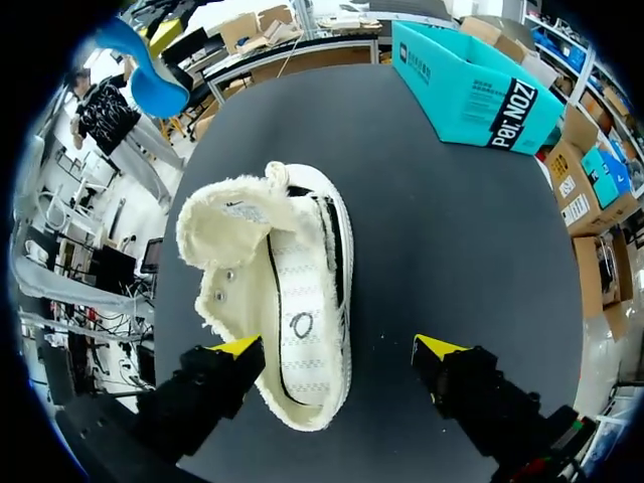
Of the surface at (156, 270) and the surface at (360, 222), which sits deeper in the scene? surface at (156, 270)
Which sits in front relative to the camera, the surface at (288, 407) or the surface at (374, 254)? surface at (288, 407)
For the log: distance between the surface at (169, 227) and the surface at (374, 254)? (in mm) 343
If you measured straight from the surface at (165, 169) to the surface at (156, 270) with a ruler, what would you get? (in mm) 1668
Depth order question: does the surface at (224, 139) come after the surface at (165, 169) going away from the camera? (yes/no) no
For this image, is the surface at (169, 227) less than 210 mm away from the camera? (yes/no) no
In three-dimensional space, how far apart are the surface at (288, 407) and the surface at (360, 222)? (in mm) 203
